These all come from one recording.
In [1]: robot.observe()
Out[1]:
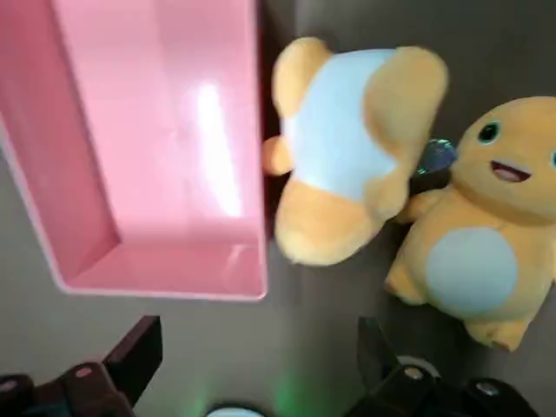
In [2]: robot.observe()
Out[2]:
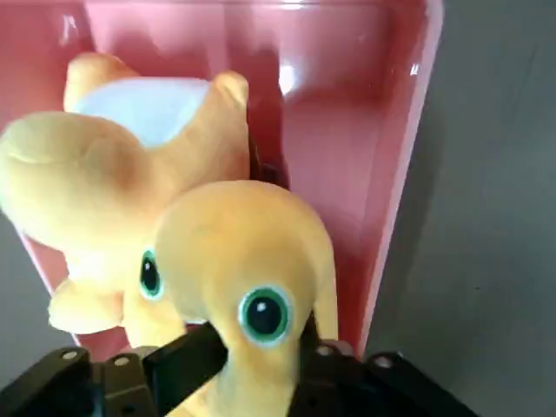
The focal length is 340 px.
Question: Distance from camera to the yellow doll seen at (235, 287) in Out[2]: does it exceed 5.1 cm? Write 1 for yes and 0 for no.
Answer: 1

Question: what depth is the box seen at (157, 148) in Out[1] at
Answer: about 40.3 cm

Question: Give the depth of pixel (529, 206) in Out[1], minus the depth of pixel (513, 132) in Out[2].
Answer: 7.2 cm

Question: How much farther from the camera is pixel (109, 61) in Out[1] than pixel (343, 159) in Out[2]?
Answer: 11.4 cm

